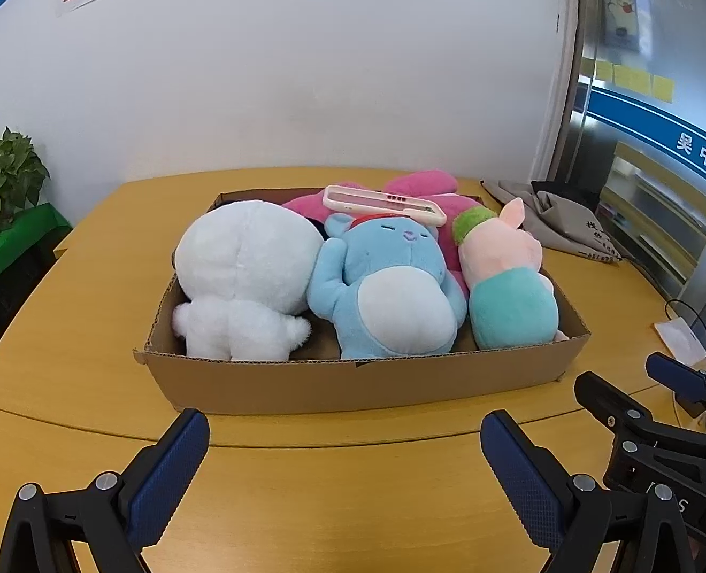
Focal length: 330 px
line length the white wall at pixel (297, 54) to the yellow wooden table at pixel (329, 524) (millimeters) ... 929
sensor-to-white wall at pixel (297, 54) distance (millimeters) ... 685
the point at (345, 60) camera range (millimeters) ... 711
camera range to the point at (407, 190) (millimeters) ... 490
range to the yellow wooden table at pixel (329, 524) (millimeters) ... 209
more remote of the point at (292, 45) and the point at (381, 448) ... point at (292, 45)
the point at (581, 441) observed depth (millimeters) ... 272
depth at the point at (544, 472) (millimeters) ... 69
